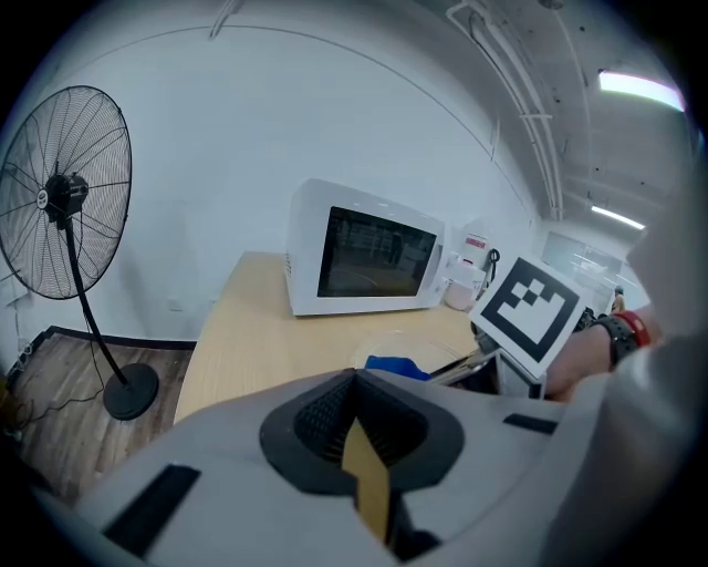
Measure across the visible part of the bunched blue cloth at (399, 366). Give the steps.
True span ≈ 6.5 cm
Opposite edges: (367, 359), (423, 371)
Span in pixels = sqrt((423 - 367)^2 + (371 - 359)^2) = 57 px
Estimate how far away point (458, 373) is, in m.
0.109
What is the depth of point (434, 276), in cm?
41.3
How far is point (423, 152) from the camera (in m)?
1.057
